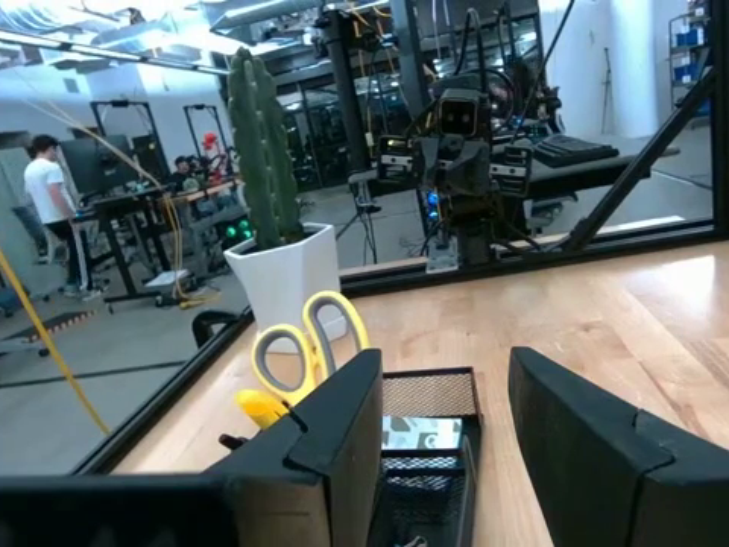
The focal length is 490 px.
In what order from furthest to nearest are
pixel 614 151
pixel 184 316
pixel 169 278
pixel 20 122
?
pixel 20 122, pixel 169 278, pixel 184 316, pixel 614 151

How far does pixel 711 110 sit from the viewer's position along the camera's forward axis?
2.111 ft

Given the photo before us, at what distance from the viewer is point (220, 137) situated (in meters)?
5.269

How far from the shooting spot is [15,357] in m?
3.846

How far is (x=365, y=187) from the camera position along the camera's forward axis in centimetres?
129.1

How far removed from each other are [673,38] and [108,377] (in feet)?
18.381

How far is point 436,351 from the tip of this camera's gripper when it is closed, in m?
0.455

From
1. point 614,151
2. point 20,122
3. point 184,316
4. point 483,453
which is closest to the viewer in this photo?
point 483,453

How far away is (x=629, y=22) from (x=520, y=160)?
5.228 metres

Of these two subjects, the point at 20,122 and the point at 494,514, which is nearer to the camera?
the point at 494,514

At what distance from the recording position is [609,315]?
21.25 inches

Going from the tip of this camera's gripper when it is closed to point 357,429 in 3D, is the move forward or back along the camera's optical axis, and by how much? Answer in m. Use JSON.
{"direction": "back", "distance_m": 0.034}

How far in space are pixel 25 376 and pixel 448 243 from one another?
3.620 metres

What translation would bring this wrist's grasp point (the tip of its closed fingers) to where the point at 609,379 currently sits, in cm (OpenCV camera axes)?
(20.2, 7.4, 31.4)

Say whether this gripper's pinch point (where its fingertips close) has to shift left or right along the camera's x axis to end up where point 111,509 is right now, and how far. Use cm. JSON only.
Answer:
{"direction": "left", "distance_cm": 3.5}

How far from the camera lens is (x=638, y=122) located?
4.821 metres

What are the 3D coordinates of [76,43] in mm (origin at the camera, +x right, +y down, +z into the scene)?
(-2693, -2159, 4779)

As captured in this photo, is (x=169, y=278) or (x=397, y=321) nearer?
(x=397, y=321)

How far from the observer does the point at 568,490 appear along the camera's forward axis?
7.4 cm

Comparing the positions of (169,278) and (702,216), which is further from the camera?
(169,278)

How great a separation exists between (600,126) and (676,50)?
957 millimetres

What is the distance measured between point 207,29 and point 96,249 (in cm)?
239.8

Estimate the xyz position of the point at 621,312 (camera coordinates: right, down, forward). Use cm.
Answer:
(29.2, 4.4, 53.7)

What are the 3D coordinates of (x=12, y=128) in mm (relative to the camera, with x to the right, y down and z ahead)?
(-3320, -1372, 4851)

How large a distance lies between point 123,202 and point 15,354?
1.431 meters

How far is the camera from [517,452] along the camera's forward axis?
365 millimetres

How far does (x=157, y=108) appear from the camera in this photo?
5.144m
